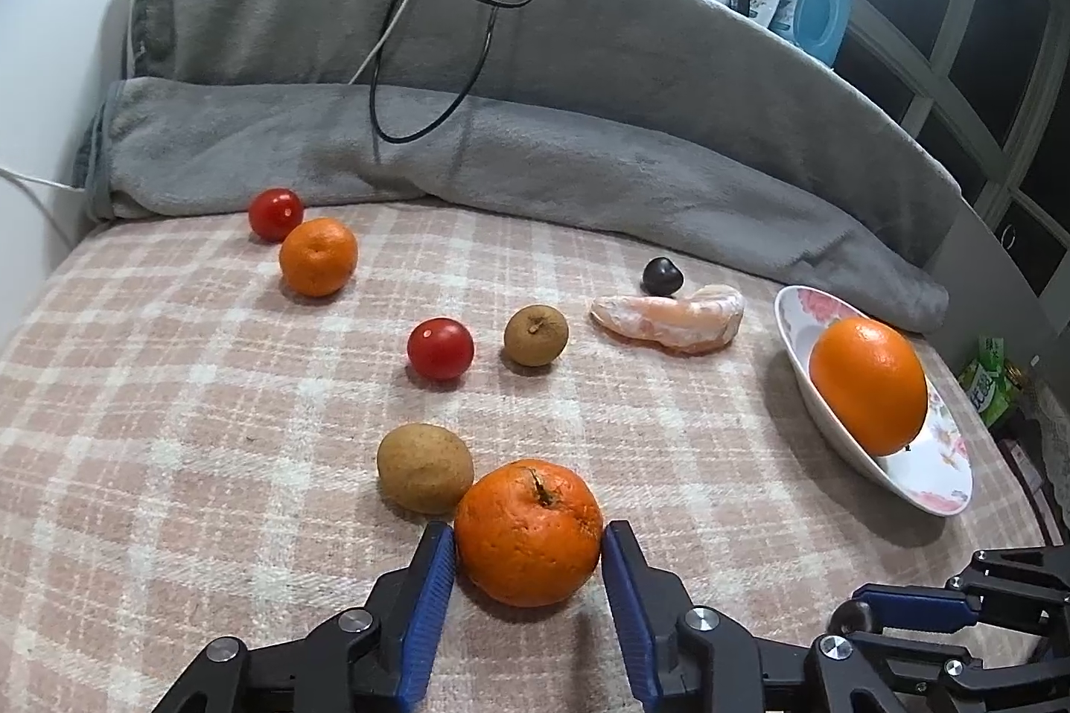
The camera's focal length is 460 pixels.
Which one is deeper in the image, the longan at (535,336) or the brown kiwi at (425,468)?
The longan
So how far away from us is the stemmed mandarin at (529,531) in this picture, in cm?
~10.6 centimeters
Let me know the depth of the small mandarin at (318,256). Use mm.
~174 millimeters
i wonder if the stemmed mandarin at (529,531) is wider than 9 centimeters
No
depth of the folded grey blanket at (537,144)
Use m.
~0.248 meters
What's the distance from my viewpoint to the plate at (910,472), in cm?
~20.5 centimeters
